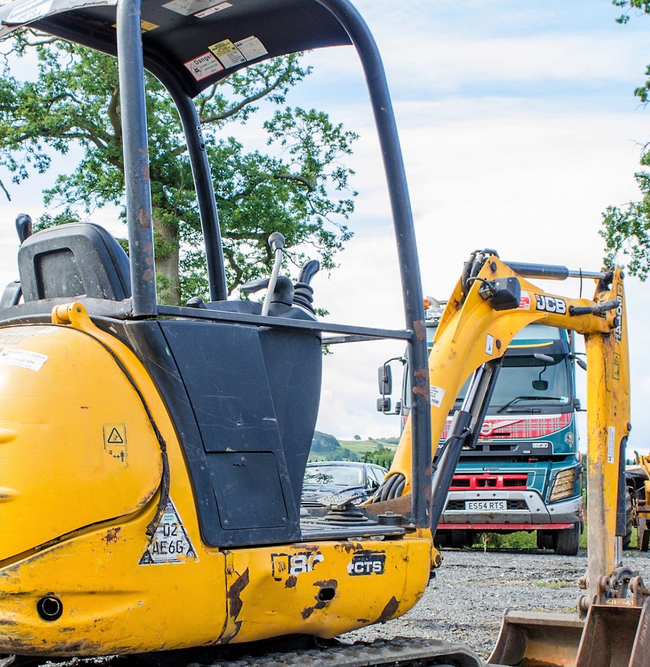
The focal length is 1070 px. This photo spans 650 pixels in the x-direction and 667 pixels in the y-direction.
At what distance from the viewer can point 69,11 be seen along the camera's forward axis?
434cm

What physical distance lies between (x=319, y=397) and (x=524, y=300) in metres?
2.13

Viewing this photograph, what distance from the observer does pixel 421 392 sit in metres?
4.62

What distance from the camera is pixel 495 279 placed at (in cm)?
588

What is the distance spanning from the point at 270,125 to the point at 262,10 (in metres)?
17.9

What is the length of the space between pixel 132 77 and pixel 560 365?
1182 centimetres

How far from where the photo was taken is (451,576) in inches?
468

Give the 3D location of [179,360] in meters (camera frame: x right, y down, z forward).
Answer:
(-0.51, 0.10, 3.79)

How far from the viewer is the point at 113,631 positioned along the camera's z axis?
3.50 metres

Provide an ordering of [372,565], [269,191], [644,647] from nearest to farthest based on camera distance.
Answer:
[372,565], [644,647], [269,191]

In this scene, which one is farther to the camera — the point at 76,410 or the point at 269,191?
the point at 269,191

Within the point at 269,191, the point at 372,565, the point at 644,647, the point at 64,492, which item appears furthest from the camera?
the point at 269,191

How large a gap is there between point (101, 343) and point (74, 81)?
1793cm

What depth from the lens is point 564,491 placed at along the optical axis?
47.4 ft

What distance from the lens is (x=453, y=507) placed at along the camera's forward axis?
14806 millimetres

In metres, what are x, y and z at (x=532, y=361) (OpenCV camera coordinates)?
(2.85, 0.39, 14.74)

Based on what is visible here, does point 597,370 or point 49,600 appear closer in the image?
point 49,600

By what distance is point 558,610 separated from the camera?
30.0ft

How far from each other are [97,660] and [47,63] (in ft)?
60.1

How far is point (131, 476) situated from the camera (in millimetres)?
3539

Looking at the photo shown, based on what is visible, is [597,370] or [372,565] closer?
[372,565]

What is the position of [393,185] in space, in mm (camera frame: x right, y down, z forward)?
(293, -632, 4626)

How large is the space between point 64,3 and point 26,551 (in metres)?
2.03
